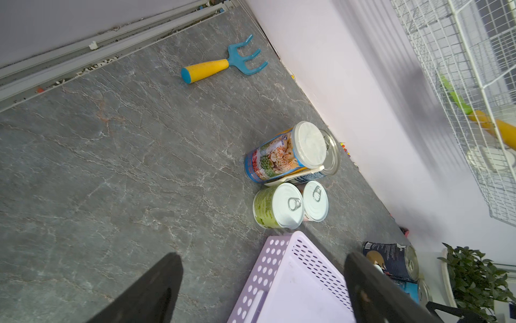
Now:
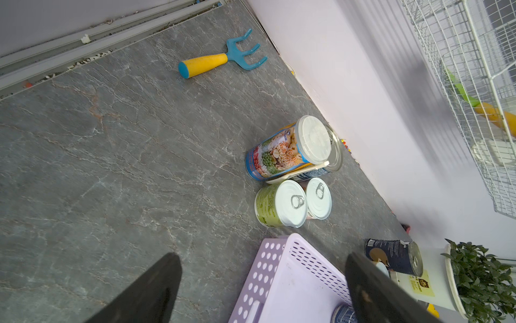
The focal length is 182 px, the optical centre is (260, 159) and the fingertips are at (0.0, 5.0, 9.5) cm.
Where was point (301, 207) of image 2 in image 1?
[297, 209]
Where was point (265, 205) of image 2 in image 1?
[263, 206]
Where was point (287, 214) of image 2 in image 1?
[284, 216]
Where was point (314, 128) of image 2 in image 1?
[310, 134]
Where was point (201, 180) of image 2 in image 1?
[201, 182]
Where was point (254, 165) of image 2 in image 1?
[253, 168]
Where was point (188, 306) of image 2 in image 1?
[187, 302]
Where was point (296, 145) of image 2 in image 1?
[292, 150]
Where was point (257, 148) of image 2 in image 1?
[256, 151]
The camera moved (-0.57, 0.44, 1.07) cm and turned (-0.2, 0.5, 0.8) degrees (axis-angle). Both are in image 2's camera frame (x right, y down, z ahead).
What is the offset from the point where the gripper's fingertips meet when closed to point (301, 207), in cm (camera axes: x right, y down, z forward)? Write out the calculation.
In image 1: (297, 209)
Lens distortion: small
Without the rotation = (297, 209) rotated by (0.2, -0.5, -0.8) degrees = (296, 208)
Parallax in x = 296 − 301 = -5 px, too small to triangulate
Depth ≈ 31.9 cm
Right of the camera ≈ 7.2 cm
Down from the camera ≈ 8.0 cm
Offset = (right, down, depth) − fingertips = (7.2, 8.0, 31.9) − (0.0, 5.0, 9.5) = (7.2, 3.0, 22.4) cm
Between the fingers? no
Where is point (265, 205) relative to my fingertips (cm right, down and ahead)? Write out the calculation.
In image 1: (263, 206)
Lens distortion: small
Without the rotation = (263, 206) rotated by (0.2, -0.5, -0.8) degrees = (262, 205)
Parallax in x = 262 − 265 = -3 px, too small to triangulate
Depth ≈ 30.9 cm
Right of the camera ≈ 1.0 cm
Down from the camera ≈ 7.3 cm
Offset = (right, down, depth) − fingertips = (1.0, 7.3, 30.9) − (0.0, 5.0, 9.5) = (1.0, 2.3, 21.4) cm
Between the fingers? no
